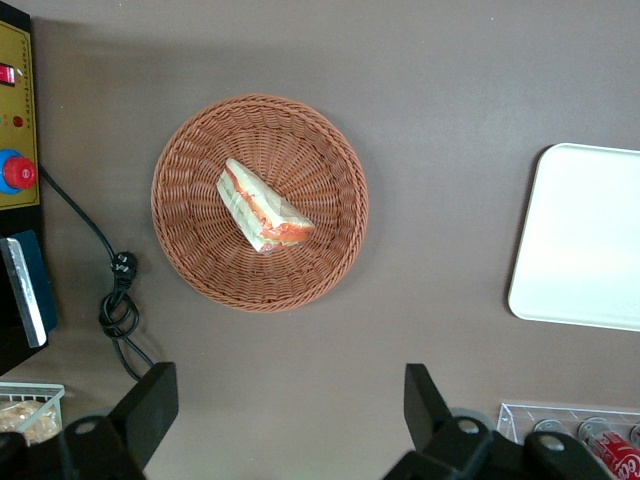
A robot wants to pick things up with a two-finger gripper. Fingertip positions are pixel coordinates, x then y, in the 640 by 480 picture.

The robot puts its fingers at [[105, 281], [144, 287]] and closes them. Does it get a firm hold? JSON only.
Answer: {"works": true}

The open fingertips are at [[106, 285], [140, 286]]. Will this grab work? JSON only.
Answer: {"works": true}

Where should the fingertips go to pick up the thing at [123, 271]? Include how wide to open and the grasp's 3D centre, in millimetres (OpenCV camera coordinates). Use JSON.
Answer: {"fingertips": [[100, 290], [138, 293]], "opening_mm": 60, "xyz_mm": [-318, 73, 603]}

